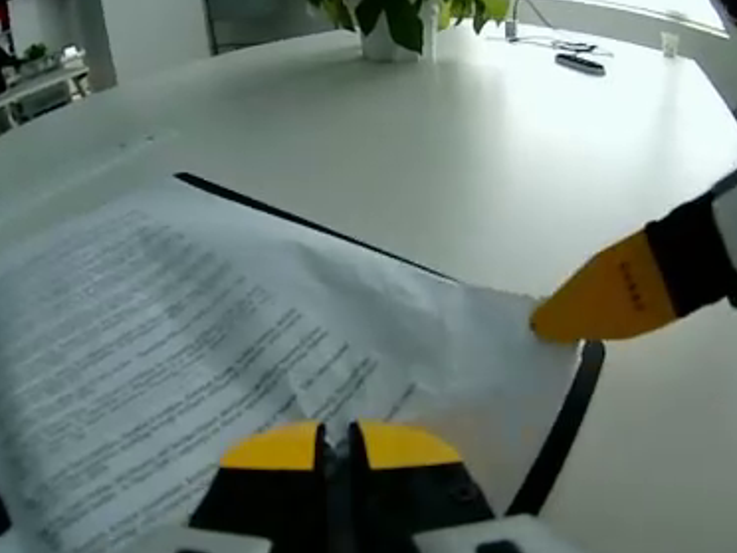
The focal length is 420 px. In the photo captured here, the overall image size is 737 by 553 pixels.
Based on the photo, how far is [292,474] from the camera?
0.268 ft

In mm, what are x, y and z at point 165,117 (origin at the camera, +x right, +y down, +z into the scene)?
(-265, -204, 472)

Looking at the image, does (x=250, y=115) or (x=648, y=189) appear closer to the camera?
(x=648, y=189)

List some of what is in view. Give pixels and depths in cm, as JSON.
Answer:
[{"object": "top page", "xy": [155, 337], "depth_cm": 15.6}]

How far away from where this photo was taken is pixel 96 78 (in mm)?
2212

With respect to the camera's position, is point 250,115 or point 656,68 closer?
point 250,115

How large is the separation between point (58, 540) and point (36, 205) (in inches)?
13.10

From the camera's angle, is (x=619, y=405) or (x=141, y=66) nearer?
(x=619, y=405)

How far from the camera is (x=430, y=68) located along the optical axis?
603mm

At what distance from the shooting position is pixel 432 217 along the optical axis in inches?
9.53

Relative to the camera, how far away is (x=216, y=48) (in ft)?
10.12

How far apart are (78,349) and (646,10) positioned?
2.33 metres

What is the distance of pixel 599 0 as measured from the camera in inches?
59.66

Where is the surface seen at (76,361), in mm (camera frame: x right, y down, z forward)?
(-121, 39, 142)

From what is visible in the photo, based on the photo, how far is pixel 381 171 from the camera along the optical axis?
295 mm

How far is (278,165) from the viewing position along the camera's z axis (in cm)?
31.1

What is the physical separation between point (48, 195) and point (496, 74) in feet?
2.00

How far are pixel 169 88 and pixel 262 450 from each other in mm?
744
